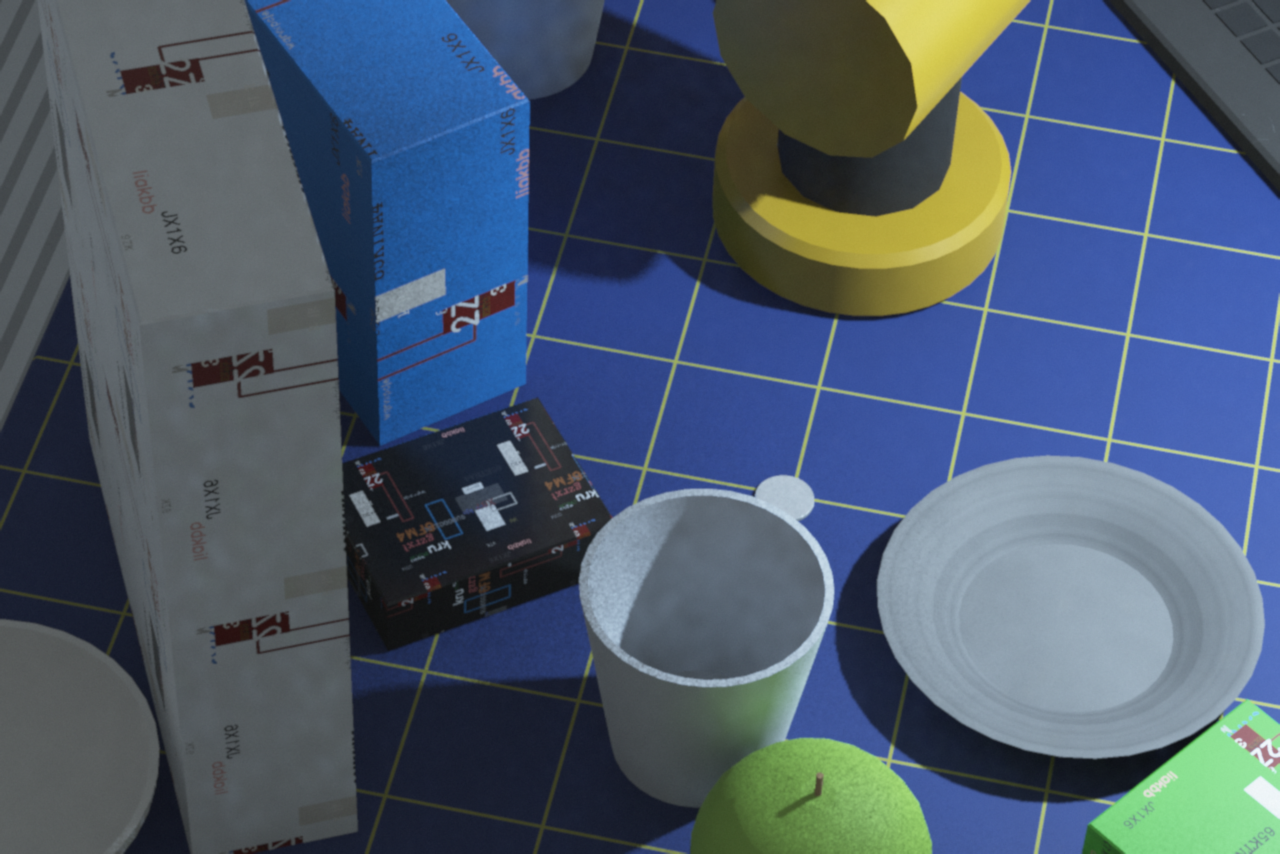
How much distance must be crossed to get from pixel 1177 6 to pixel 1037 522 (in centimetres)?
29.8

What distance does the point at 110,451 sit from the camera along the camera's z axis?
133.2 cm

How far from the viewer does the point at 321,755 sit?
1.28 metres

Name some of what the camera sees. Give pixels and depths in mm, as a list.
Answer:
- box [466,522]: 1381 mm

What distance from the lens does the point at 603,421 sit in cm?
145.3

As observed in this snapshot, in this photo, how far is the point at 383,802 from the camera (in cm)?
133.0

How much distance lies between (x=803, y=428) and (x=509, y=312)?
0.12m

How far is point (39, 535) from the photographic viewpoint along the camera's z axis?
1406 mm

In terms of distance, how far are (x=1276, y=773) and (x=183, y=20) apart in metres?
0.46

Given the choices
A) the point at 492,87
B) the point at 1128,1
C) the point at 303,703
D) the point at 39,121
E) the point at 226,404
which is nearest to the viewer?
the point at 226,404

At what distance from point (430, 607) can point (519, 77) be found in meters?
0.29

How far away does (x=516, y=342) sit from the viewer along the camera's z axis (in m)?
1.44

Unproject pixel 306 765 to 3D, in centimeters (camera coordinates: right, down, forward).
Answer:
(-11.4, 11.6, 128.4)

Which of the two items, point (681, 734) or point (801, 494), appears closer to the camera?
point (681, 734)

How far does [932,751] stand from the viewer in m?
1.35

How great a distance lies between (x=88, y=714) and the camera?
133.3cm

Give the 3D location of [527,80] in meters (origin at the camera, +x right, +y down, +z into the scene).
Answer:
(-0.047, -0.144, 1.560)

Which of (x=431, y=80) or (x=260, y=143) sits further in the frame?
(x=431, y=80)
